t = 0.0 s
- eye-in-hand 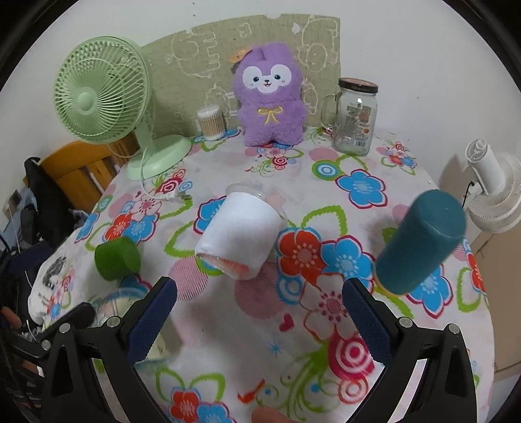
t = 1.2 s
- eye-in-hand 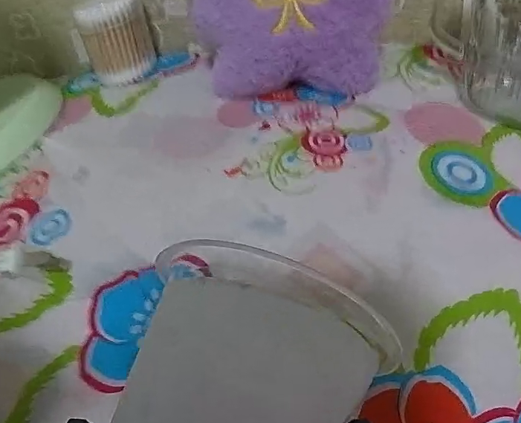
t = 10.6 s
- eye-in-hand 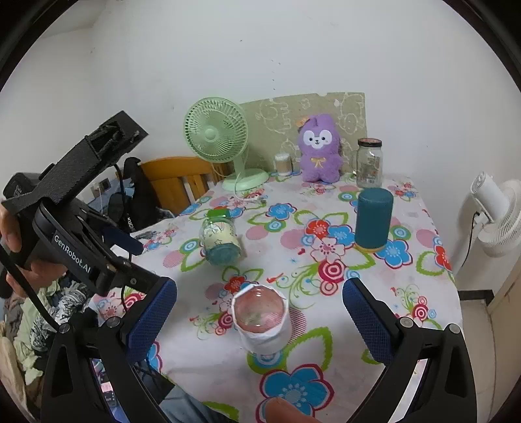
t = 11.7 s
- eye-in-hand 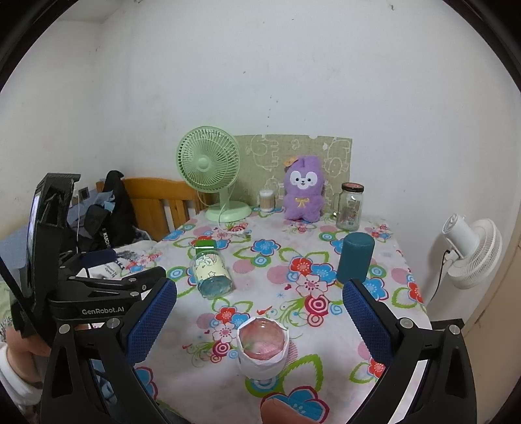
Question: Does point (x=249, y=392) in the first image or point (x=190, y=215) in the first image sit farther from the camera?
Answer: Point (x=190, y=215) in the first image.

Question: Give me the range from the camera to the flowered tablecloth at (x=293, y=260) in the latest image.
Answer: 18.4 inches.

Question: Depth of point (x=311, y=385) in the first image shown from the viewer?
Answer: 5.0 inches.

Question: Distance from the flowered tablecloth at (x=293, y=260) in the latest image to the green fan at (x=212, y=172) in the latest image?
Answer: 13.7 inches.

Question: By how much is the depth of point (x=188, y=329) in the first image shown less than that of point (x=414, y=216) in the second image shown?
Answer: 2.1 inches.

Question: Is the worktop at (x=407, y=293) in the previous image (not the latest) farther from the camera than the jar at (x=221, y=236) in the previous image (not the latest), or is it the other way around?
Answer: The jar.

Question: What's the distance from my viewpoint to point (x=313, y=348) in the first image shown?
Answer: 5.9 inches.

